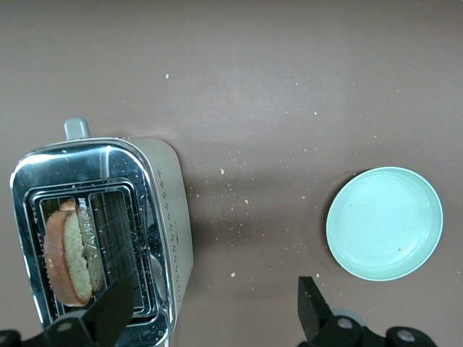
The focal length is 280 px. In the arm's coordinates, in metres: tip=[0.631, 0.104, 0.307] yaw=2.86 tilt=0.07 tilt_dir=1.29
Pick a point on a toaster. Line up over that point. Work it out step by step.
Toaster: pixel (126, 181)
Where the gripper would land: (227, 183)
Gap right in the image ≈ -0.099 m
Gap up in the image ≈ 0.039 m
Image right, in the arm's axes = (cos(yaw), sin(yaw)) = (cos(2.86), sin(2.86)) = (-0.961, 0.278)
Image up, in the arm's axes = (-sin(yaw), cos(yaw)) = (-0.278, -0.961)
Move = gap right * image right + gap up * image up = -0.099 * (-0.961, 0.278) + 0.039 * (-0.278, -0.961) = (0.084, -0.065) m
New position = tip + move = (0.631, 0.104) + (0.084, -0.065) = (0.715, 0.039) m
Distance to move = sqrt(0.084^2 + (-0.065)^2) = 0.106 m
Already lined up (within 0.02 m)? 0.106 >= 0.02, so no
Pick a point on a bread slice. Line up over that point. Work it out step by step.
Bread slice: pixel (74, 281)
Where the gripper would land: (227, 183)
Gap right in the image ≈ -0.146 m
Gap up in the image ≈ -0.054 m
Image right, in the arm's axes = (cos(yaw), sin(yaw)) = (cos(2.86), sin(2.86)) = (-0.961, 0.278)
Image up, in the arm's axes = (-sin(yaw), cos(yaw)) = (-0.278, -0.961)
Move = gap right * image right + gap up * image up = -0.146 * (-0.961, 0.278) + (-0.054) * (-0.278, -0.961) = (0.155, 0.011) m
New position = tip + move = (0.631, 0.104) + (0.155, 0.011) = (0.786, 0.115) m
Distance to move = sqrt(0.155^2 + 0.011^2) = 0.155 m
Already lined up (within 0.02 m)? 0.155 >= 0.02, so no
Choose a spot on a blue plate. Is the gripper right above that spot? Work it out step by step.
Blue plate: pixel (385, 222)
Where the gripper would land: (227, 183)
Gap right in the image ≈ 0.273 m
Gap up in the image ≈ -0.075 m
Image right, in the arm's axes = (cos(yaw), sin(yaw)) = (cos(2.86), sin(2.86)) = (-0.961, 0.278)
Image up, in the arm's axes = (-sin(yaw), cos(yaw)) = (-0.278, -0.961)
Move = gap right * image right + gap up * image up = 0.273 * (-0.961, 0.278) + (-0.075) * (-0.278, -0.961) = (-0.242, 0.148) m
New position = tip + move = (0.631, 0.104) + (-0.242, 0.148) = (0.389, 0.252) m
Distance to move = sqrt((-0.242)^2 + 0.148^2) = 0.284 m
Lined up (within 0.02 m)? 0.284 >= 0.02, so no
